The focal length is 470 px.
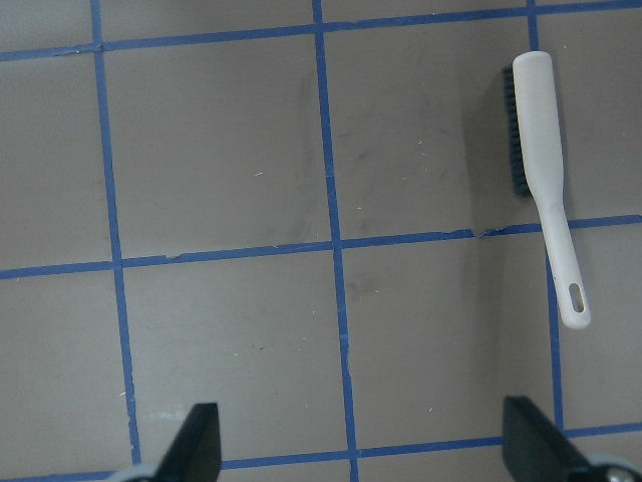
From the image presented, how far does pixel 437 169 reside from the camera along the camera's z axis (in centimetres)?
51.5

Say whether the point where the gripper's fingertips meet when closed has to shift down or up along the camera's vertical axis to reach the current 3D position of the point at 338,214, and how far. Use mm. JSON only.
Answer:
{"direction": "up", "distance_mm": 89}

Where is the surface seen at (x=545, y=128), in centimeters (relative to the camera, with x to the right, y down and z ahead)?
(22.3, -11.5, 46.5)

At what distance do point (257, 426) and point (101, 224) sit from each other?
284 millimetres

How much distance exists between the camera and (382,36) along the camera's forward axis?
0.507 metres

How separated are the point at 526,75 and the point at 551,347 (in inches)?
11.72

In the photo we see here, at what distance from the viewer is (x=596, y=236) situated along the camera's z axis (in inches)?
20.47

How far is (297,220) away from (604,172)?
0.345 metres

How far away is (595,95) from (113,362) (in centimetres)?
61.1

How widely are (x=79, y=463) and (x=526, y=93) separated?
629 mm

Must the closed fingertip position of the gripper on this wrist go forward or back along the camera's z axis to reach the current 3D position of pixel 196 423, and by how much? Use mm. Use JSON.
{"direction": "back", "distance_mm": 30}

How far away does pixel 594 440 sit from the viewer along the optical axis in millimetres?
531

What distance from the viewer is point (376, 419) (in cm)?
52.7

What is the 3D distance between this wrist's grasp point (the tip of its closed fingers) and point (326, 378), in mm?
376

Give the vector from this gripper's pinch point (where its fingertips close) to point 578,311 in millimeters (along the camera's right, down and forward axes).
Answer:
(231, 8, 280)

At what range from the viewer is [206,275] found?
51.7cm

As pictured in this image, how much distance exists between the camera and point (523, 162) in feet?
1.576

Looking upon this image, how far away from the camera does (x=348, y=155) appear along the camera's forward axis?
20.19 inches

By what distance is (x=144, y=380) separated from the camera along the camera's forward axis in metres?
0.522

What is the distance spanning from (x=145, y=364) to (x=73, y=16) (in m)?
0.388

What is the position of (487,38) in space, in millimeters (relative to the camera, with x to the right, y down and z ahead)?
(180, -223, 508)

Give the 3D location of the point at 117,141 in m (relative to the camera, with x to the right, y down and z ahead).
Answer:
(-0.223, -0.111, 0.509)
